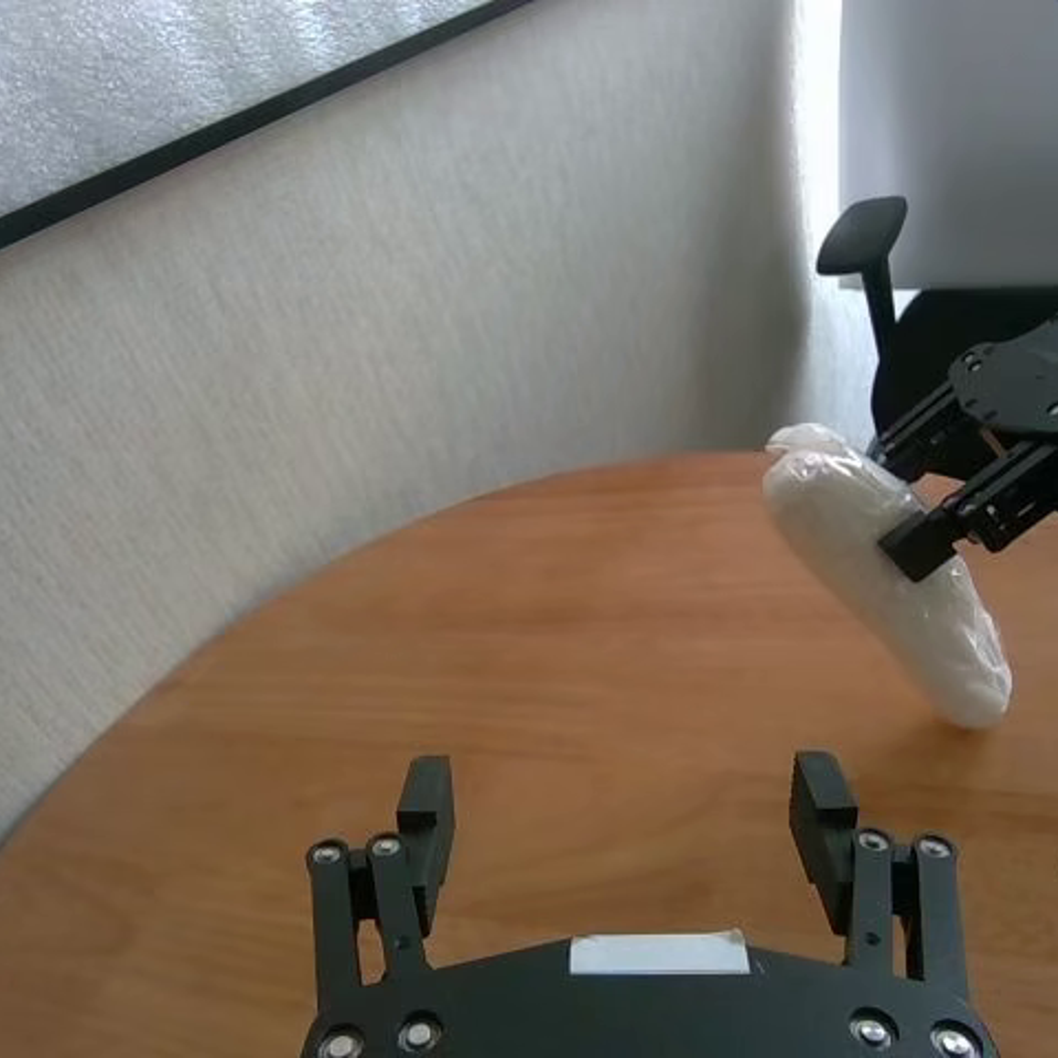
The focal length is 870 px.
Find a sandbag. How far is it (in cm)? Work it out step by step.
Position in the image: (889, 571)
Edge pixels: (774, 435), (1010, 697)
Size in the image = √((1010 − 774)² + (697 − 435)²) = 353 px
Physical size ≈ 13.4 cm
Distance from the camera = focal length × physical size / size in the image = 870 × 13.4 / 353 = 33.0 cm
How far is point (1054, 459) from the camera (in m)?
0.264
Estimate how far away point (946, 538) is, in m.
0.283
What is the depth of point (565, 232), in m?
0.775
